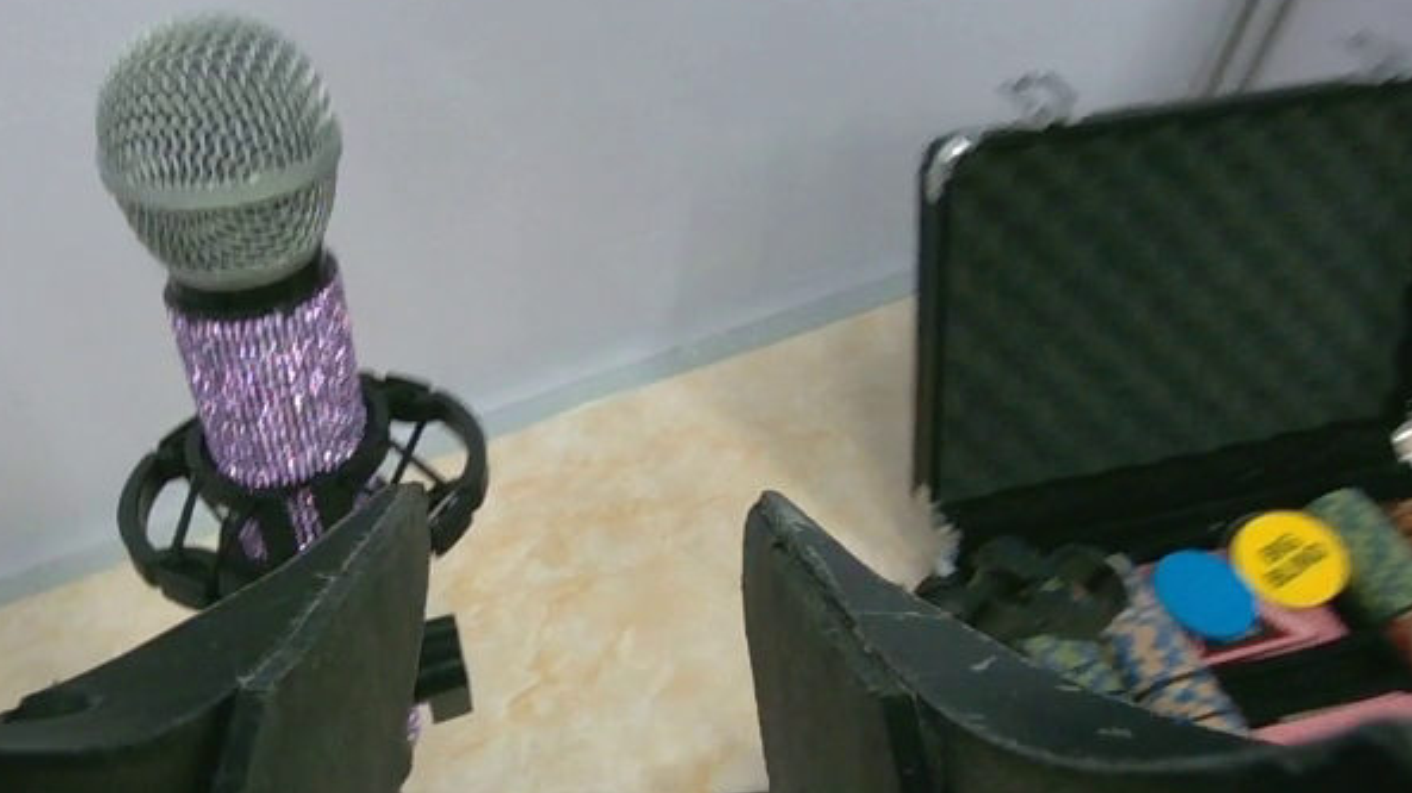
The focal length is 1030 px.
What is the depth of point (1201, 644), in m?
0.520
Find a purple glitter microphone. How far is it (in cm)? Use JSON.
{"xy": [220, 134], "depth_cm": 20.2}
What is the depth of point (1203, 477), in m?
0.566
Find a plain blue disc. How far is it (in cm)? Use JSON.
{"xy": [1208, 598], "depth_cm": 52.8}
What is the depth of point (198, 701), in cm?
7.4
